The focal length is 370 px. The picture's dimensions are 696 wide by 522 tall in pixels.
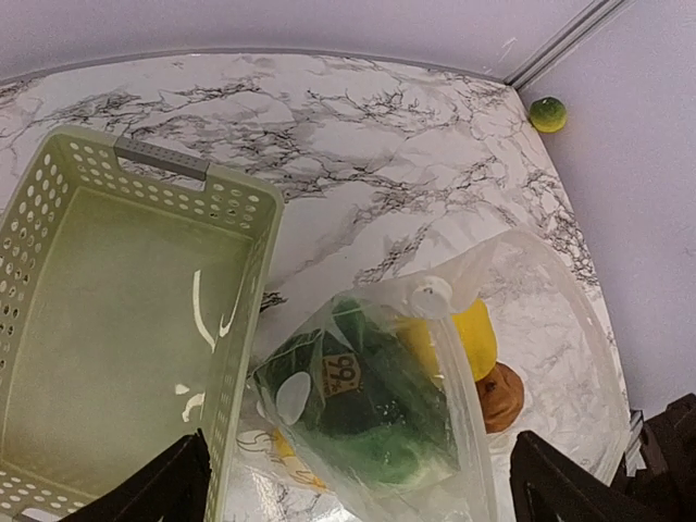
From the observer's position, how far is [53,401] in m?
0.221

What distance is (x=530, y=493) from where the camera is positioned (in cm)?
7.8

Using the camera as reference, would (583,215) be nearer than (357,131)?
No

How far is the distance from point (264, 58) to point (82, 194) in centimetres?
27.9

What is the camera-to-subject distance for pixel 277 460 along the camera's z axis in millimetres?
288

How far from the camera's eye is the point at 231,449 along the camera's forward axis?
0.203 m

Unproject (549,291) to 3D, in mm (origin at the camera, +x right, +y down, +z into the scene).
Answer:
(290, 35, 495)

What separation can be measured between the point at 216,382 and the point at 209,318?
56 millimetres

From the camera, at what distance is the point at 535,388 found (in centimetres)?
43.1

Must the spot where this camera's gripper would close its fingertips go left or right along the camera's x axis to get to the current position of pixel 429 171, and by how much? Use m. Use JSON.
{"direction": "right", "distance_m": 0.095}

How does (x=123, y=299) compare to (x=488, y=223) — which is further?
(x=488, y=223)

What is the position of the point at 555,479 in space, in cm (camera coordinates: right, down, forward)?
(4.6, 4.8, 6.6)

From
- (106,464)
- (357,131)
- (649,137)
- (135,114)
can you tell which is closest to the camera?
(106,464)

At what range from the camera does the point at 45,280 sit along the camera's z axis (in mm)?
244

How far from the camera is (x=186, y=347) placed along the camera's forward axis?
0.285 m

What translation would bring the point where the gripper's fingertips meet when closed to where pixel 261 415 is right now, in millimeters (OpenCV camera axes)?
(-82, 75, 201)

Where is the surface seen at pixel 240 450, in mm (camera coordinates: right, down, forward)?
(-98, 156, 278)

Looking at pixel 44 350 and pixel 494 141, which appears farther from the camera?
pixel 494 141

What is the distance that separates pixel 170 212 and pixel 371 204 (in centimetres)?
21.4

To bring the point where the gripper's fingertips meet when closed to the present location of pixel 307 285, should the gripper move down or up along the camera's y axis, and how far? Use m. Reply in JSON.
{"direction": "up", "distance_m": 0.037}

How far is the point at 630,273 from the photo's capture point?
0.539 metres

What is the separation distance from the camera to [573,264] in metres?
0.545

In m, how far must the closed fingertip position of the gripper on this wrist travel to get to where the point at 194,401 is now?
0.234

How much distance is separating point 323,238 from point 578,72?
60.3 cm

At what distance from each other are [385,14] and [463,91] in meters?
0.198

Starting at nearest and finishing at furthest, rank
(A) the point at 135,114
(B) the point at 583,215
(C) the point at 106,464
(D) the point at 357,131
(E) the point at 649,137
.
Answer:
(C) the point at 106,464, (A) the point at 135,114, (D) the point at 357,131, (E) the point at 649,137, (B) the point at 583,215

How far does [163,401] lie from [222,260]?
0.446 ft
